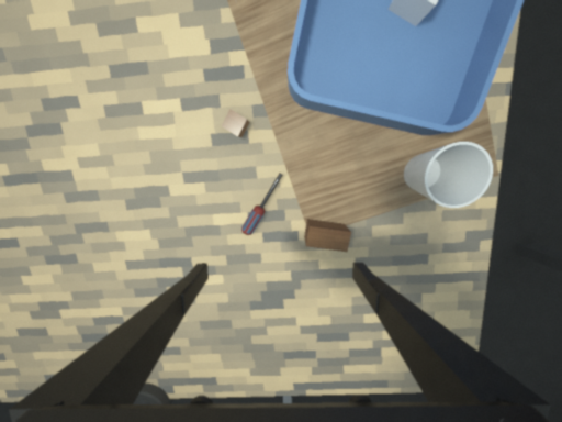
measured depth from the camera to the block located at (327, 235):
32.5 cm.
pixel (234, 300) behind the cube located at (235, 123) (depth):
8.8 cm.
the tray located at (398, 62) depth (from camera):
31.2 cm.
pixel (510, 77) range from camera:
31.5 cm.
